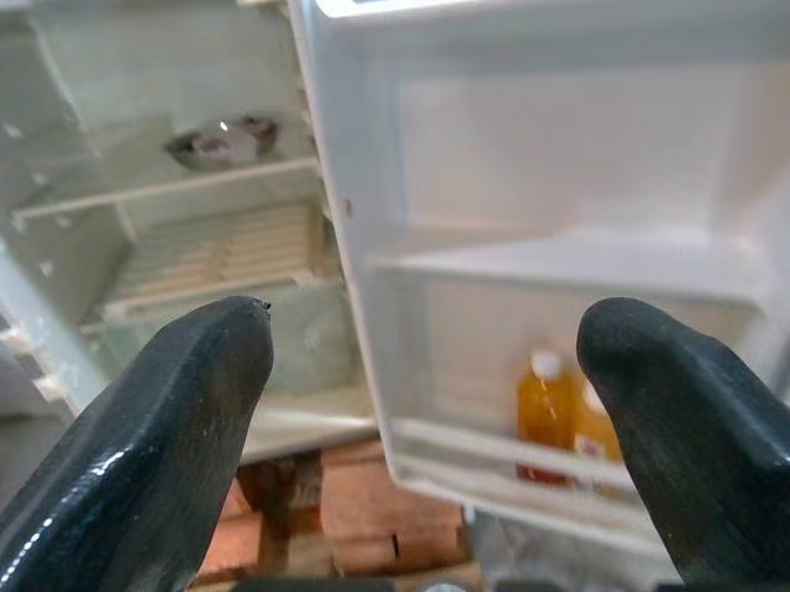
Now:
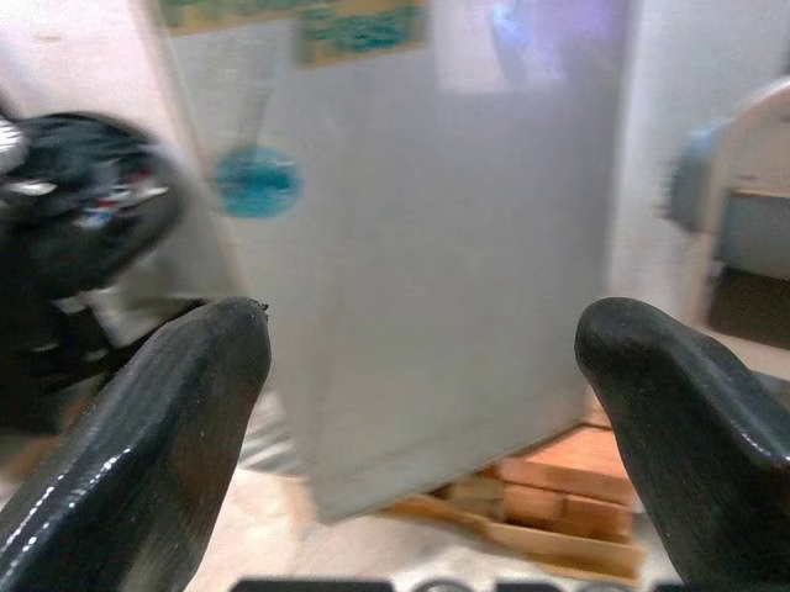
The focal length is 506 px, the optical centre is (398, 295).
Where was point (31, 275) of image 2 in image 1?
out of view
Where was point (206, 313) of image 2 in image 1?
on the gripper
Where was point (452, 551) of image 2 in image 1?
out of view
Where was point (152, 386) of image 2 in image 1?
on the gripper
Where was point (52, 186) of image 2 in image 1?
out of view
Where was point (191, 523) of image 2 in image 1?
on the gripper
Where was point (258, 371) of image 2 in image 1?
on the gripper
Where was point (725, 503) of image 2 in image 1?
on the gripper
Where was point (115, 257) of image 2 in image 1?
out of view
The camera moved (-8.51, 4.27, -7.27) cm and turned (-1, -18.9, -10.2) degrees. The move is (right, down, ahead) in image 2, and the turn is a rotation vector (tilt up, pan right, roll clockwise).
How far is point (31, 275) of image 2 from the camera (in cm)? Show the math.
Same point in image 1: out of view, so can't triangulate
Depth by eye ≈ 87.0 cm
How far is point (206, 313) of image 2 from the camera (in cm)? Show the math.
Same point in image 1: it moves with the camera, so can't triangulate
Depth by eye ≈ 8.4 cm
